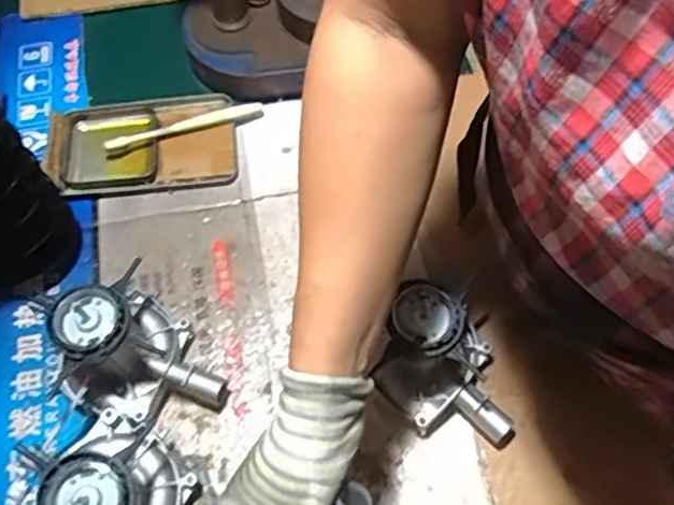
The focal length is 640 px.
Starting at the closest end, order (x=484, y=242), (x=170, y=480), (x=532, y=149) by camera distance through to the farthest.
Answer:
(x=532, y=149)
(x=170, y=480)
(x=484, y=242)

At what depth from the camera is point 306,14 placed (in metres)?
0.743

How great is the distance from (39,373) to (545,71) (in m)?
0.537

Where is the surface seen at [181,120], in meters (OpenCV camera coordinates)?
(-0.174, -0.147, 0.719)

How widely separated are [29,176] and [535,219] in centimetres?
42.8

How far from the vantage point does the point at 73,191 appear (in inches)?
26.90

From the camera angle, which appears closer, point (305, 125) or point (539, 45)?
point (539, 45)

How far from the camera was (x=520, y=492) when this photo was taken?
21.26 inches

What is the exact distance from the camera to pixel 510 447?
558mm

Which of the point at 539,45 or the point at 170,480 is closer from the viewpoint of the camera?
the point at 539,45

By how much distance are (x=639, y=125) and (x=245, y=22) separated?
61.5 centimetres

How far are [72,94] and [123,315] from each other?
1.206ft

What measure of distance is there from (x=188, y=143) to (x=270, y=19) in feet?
0.584

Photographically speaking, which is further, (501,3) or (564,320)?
(564,320)

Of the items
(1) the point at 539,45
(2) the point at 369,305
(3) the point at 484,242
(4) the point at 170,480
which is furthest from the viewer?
(3) the point at 484,242

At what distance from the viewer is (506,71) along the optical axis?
256 mm

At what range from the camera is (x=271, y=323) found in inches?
24.43

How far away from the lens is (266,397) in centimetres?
58.6

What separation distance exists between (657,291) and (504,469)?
0.354 m

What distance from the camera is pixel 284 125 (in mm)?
729

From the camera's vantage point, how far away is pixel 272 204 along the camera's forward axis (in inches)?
26.81

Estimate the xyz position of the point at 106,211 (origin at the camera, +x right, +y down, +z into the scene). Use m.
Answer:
(-0.246, -0.044, 0.690)

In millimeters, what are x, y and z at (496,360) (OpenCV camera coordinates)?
(147, 100, 593)
